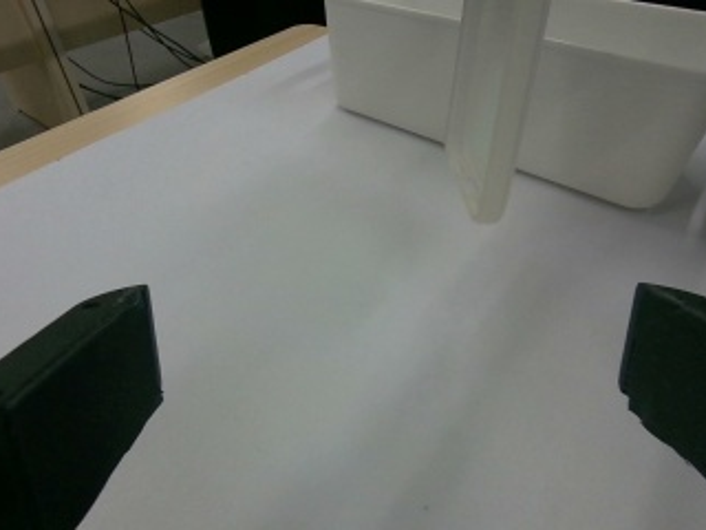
checking depth order, the spot at pixel column 84, row 484 or the spot at pixel column 526, row 380 nearer the camera? Answer: the spot at pixel column 84, row 484
Tell me how far into the scene the spot at pixel column 82, row 65 sits, measured from the camera. Answer: 65.2 in
Which is further into the scene, the spot at pixel column 389, row 131 or the spot at pixel column 614, row 385? Answer: the spot at pixel column 389, row 131
Camera distance of the spot at pixel column 307, row 425? Answer: 8.3 in
The spot at pixel column 369, row 372: more than 6 in from the lens or not? (yes/no) Answer: yes
